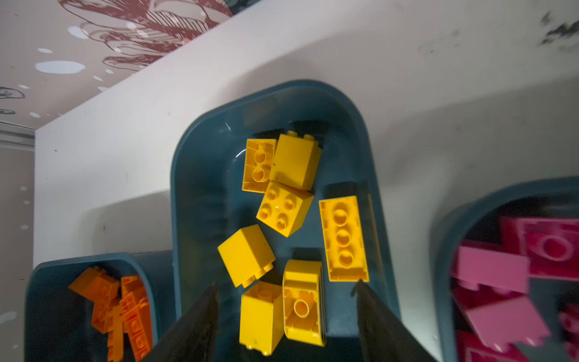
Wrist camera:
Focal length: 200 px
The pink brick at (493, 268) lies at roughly 12.3 cm from the camera.
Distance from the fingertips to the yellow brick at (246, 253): 9.7 cm.
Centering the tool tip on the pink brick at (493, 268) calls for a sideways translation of 12.5 cm to the right.
